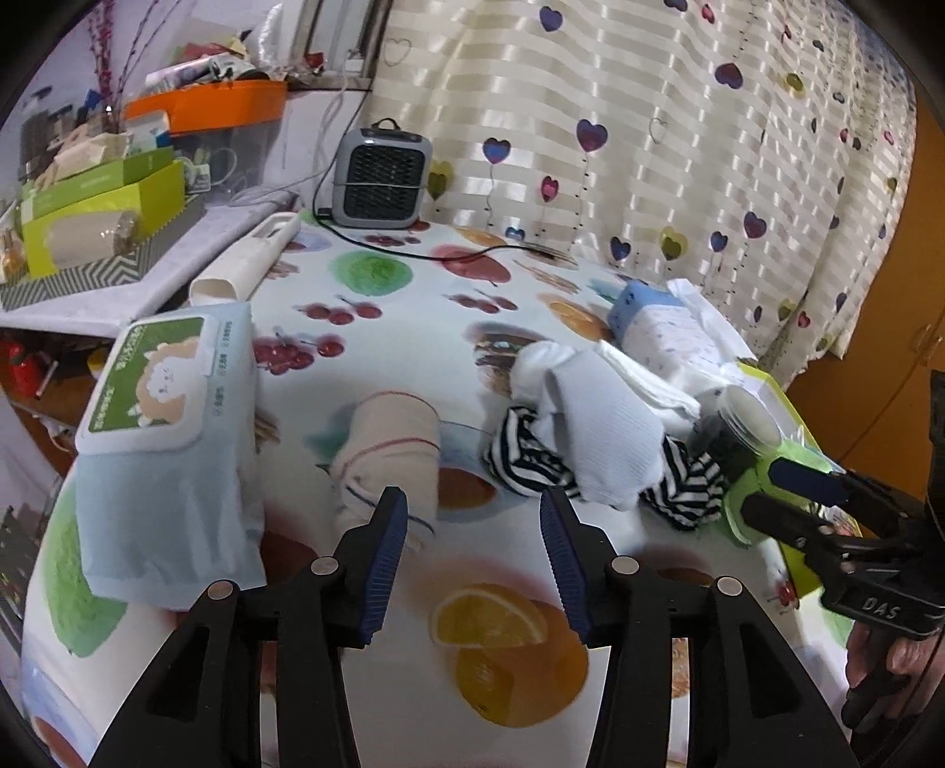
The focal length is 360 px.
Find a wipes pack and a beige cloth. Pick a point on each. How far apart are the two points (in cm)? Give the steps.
Wipes pack: pixel (169, 497), depth ≈ 9.3 cm
Beige cloth: pixel (391, 446), depth ≈ 14.8 cm
Difference in the image plane ≈ 7.6 cm
Depth difference = 14.8 - 9.3 = 5.5 cm
Straight-line distance = sqrt(difference in the image plane^2 + depth difference^2) = sqrt(7.6^2 + 5.5^2) = 9.4 cm
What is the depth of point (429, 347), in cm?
27.3
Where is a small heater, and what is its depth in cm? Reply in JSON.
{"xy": [382, 169], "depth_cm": 36.7}
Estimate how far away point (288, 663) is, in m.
0.047
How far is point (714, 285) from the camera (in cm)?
71.0
